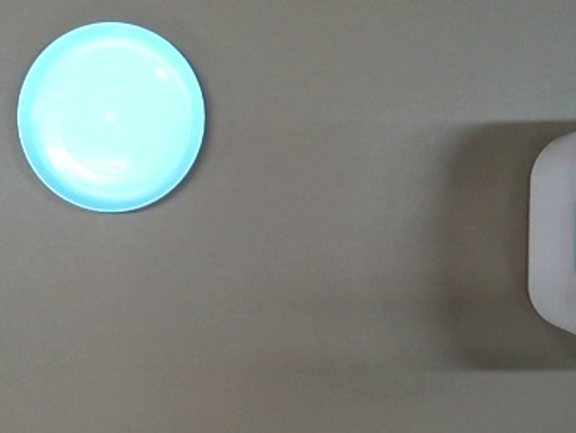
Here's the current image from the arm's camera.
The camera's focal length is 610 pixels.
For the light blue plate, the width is nineteen centimetres.
